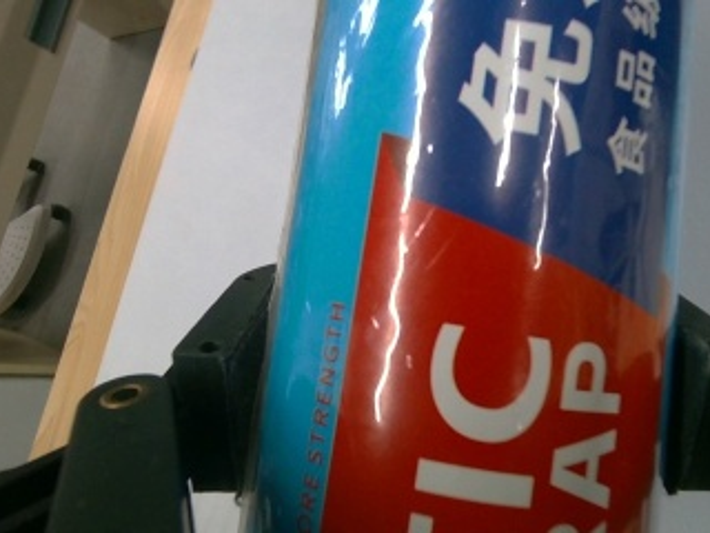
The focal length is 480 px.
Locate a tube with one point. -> <498, 289>
